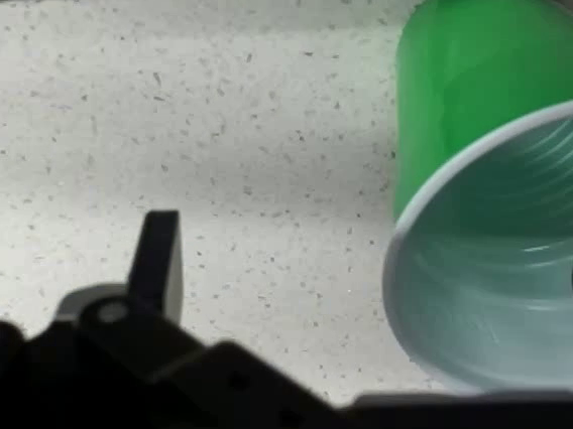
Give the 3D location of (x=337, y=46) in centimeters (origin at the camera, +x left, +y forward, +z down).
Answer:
(-1.8, 26.3, -6.1)

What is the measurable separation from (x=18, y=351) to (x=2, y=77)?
7.59 inches

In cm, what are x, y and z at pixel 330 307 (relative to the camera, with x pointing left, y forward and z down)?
(-1.9, 34.1, 4.2)

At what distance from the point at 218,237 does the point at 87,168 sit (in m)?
0.063

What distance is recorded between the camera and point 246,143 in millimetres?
288

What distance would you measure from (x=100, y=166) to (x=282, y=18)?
9.8 centimetres

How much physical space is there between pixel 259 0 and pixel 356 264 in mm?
128

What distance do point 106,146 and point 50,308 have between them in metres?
0.098

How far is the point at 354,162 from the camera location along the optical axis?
293 millimetres

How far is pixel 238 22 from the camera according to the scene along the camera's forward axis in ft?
0.843

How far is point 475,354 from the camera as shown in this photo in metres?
0.201

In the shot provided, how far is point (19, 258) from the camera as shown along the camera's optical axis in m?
0.324

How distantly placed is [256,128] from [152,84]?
1.71 inches

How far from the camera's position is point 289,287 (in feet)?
1.096

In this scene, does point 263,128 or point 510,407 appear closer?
point 510,407

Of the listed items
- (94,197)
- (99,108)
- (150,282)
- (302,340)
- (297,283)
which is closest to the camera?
(150,282)

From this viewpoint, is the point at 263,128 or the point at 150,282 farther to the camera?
the point at 263,128

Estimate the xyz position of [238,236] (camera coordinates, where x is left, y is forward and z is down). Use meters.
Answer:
(0.021, 0.316, 0.009)

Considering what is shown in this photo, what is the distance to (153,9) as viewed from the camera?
0.831 feet

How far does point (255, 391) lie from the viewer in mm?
91

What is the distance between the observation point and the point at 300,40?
26.1 centimetres

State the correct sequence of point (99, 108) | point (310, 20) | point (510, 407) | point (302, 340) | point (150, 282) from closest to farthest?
point (510, 407)
point (150, 282)
point (310, 20)
point (99, 108)
point (302, 340)

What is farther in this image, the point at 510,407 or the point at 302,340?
the point at 302,340
